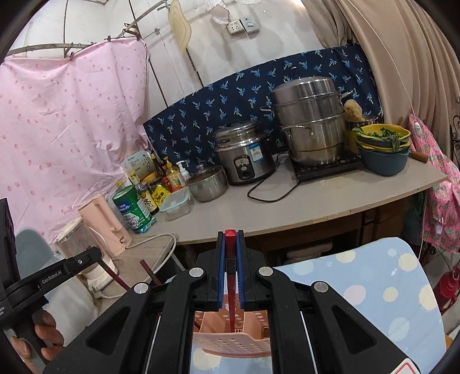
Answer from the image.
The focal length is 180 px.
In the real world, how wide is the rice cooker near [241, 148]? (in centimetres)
22.2 centimetres
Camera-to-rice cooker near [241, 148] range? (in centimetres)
71.6 centimetres
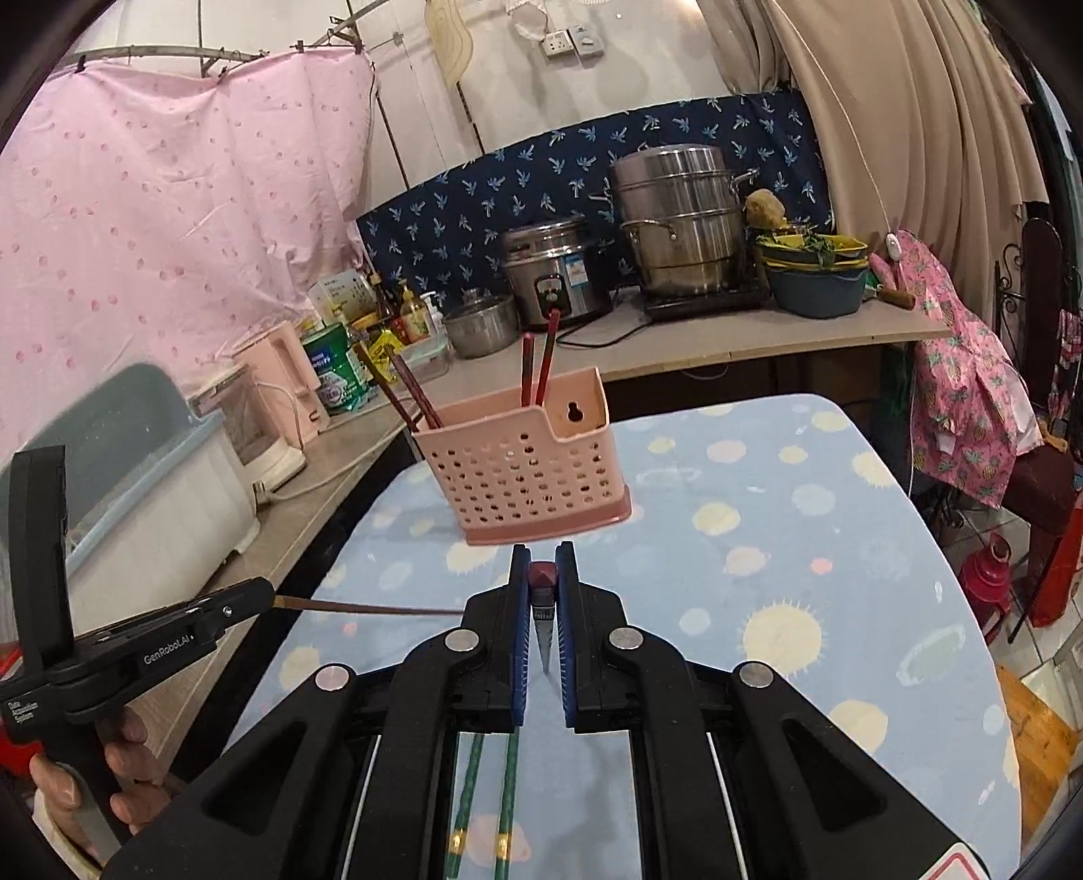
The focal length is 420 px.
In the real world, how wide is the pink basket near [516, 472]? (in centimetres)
18.0 centimetres
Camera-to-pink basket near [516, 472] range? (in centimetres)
39.7 centimetres
